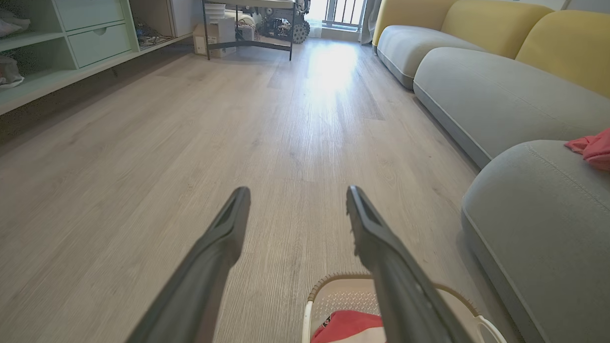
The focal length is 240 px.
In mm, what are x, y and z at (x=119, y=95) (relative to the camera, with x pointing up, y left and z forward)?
(425, 1037, 1312)

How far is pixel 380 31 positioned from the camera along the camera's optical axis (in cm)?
266.8

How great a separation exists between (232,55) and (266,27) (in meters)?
1.258

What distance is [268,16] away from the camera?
3114 millimetres

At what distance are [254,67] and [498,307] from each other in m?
2.035

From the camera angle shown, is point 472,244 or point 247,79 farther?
point 247,79

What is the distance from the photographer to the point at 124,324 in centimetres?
47.5

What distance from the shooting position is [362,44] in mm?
3284

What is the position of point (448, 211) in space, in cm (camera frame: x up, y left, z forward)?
(-13.5, -48.8, 82.2)

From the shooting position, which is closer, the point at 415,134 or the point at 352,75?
the point at 415,134

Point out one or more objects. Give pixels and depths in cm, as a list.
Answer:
- basket (336, 296): 45.2 cm

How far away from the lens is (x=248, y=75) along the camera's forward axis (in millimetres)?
1784

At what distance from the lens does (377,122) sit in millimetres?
1338

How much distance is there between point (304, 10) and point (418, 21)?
1358mm

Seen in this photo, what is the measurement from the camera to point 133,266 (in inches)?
22.52

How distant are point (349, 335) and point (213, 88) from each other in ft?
4.974

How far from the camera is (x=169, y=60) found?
1899 mm

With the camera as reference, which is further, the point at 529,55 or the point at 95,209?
the point at 529,55
